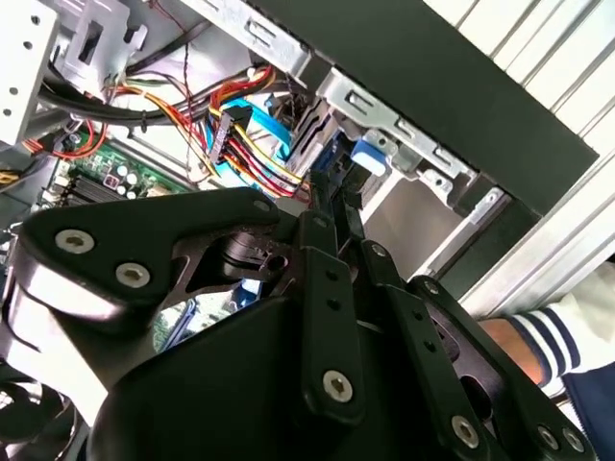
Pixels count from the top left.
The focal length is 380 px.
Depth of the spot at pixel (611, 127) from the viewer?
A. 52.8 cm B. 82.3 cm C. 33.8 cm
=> C
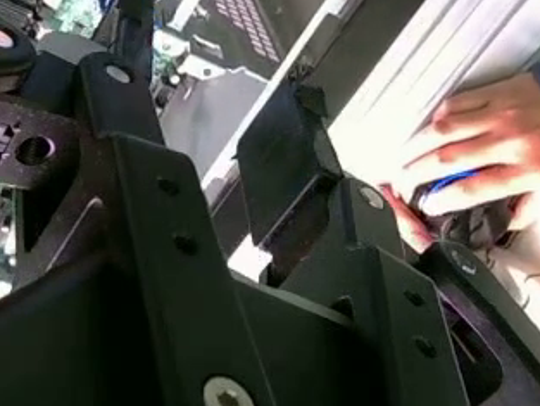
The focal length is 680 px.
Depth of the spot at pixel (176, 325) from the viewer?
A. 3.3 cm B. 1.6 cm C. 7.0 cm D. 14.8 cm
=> C
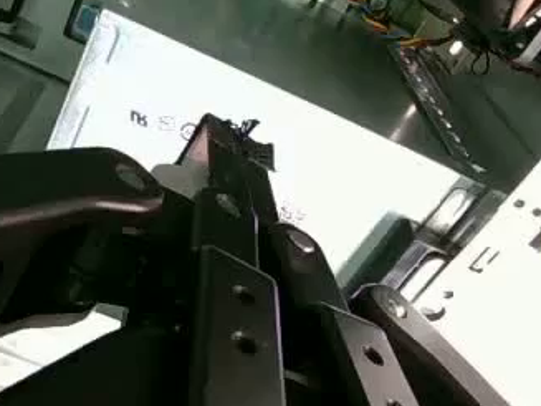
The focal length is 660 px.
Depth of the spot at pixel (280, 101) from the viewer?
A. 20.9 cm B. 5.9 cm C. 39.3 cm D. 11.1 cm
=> A
